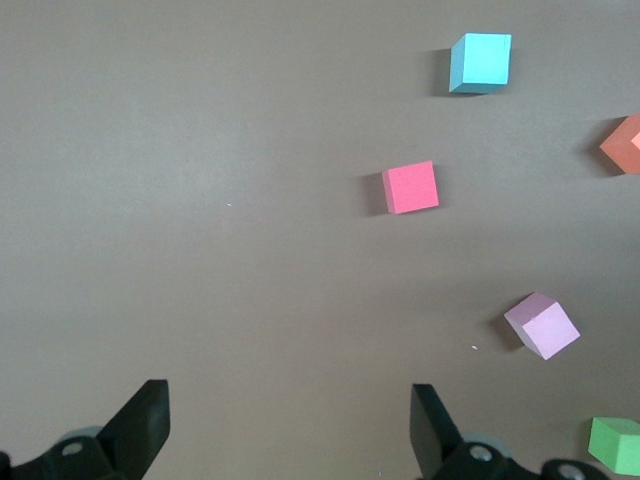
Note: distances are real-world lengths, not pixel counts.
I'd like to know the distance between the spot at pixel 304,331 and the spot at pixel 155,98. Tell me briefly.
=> About 41 cm.
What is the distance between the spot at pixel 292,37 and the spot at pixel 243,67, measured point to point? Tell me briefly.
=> Best guess: 8 cm.
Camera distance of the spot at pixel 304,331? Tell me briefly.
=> Roughly 64 cm.
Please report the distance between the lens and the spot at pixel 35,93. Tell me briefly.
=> The depth is 59 cm.
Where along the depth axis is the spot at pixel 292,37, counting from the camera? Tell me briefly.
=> The camera is 59 cm from the spot at pixel 292,37.
